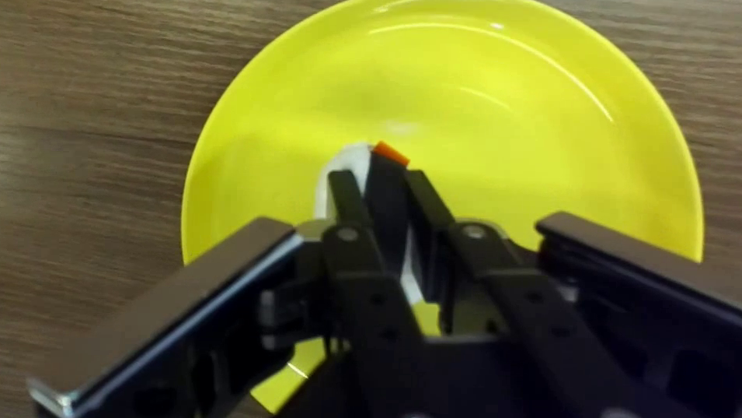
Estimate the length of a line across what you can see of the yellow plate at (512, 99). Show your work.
Real size ~ 16.4 cm
Edge pixels: (204, 124), (676, 121)
Size in pixels = sqrt((676 - 204)**2 + (124 - 121)**2) = 472 px
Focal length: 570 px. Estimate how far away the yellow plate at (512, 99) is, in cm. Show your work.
Depth = focal length * real size / size in pixels = 570 * 16.4 / 472 = 19.8 cm
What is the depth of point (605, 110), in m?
0.208
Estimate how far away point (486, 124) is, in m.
0.218
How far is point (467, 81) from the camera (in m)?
0.216
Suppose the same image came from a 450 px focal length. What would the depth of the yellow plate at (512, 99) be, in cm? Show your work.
Depth = focal length * real size / size in pixels = 450 * 16.4 / 472 = 15.6 cm
